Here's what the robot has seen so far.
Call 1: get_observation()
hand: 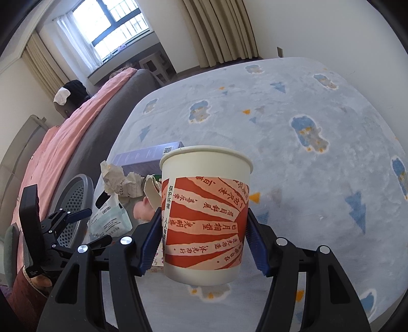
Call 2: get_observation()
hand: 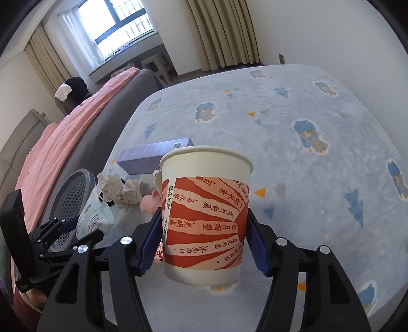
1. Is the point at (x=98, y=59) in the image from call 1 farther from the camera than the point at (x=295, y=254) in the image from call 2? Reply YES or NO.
YES.
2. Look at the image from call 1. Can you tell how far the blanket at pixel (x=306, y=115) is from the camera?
22.6 centimetres.
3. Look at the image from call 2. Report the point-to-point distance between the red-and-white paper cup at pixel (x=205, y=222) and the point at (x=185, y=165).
3.5 centimetres.
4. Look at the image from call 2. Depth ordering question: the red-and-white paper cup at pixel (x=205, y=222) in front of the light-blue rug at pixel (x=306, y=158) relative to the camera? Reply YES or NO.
YES.
